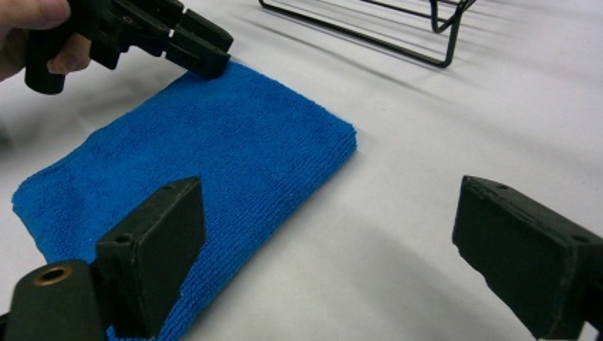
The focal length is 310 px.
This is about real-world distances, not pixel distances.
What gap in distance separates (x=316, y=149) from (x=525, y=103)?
121 millimetres

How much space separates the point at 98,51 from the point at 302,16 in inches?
6.52

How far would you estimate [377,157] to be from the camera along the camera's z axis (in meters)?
0.173

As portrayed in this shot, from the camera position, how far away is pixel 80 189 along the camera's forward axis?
18.7 cm

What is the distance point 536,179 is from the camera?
0.146 m

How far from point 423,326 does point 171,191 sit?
0.107m

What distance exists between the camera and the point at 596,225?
129mm

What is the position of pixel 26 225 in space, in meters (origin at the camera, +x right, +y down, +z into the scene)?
(-0.155, 0.031, 0.173)

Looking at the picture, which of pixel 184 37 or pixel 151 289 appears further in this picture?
pixel 184 37

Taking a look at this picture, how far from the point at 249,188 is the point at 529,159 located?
142 mm

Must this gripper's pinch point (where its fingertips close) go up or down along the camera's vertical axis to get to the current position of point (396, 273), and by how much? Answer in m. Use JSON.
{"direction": "down", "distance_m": 0.039}

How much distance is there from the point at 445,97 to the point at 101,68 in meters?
0.314

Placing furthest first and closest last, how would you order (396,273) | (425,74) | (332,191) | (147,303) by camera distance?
1. (425,74)
2. (332,191)
3. (396,273)
4. (147,303)

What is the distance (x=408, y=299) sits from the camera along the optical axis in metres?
0.128

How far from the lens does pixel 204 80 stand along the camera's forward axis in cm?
22.7

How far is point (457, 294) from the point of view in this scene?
12.5 centimetres

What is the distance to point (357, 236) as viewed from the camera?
0.148 meters

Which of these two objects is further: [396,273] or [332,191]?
[332,191]

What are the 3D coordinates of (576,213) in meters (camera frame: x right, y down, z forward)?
(0.120, 0.019, 0.133)

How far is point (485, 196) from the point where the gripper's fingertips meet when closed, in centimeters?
5.1

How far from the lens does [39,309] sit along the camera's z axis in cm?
5.1

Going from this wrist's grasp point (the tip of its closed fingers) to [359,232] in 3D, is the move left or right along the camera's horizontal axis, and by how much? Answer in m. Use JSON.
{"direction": "right", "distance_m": 0.019}

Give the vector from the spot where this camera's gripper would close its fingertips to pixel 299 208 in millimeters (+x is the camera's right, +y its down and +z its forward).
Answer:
(-10, 14, 52)

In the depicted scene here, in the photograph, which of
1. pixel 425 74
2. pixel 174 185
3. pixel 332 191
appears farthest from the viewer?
pixel 425 74

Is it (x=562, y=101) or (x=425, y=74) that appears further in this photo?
(x=425, y=74)

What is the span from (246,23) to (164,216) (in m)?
0.269

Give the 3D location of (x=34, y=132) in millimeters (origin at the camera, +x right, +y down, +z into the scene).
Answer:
(-227, -32, 261)
